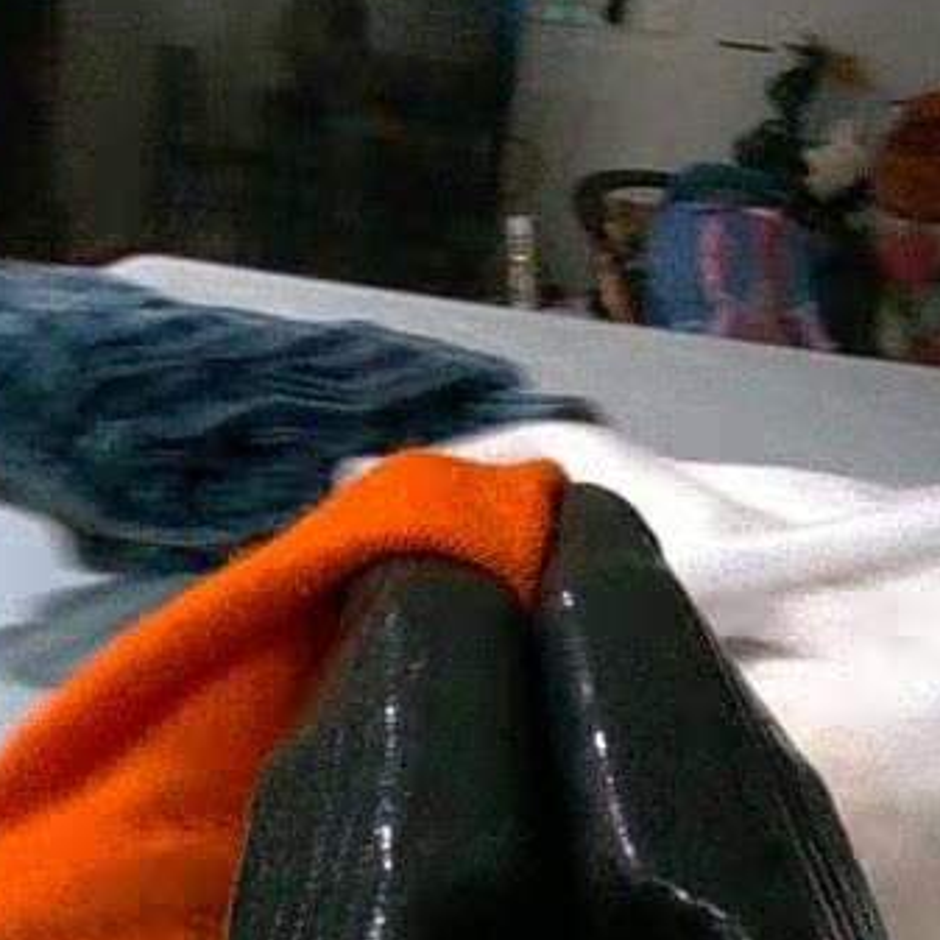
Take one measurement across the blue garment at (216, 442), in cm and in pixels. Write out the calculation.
Physical size ≈ 9.4 cm
Opposite edges: (193, 567), (242, 312)
Apparent size = √((242 − 193)² + (567 − 312)²) = 260 px
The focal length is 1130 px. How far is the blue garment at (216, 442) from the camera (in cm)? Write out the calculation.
Depth = focal length × physical size / apparent size = 1130 × 9.4 / 260 = 40.9 cm
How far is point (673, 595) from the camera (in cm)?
7.5
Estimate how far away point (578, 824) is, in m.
0.062
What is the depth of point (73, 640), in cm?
36.3
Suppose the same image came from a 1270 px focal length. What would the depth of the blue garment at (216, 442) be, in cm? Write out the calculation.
Depth = focal length × physical size / apparent size = 1270 × 9.4 / 260 = 45.9 cm
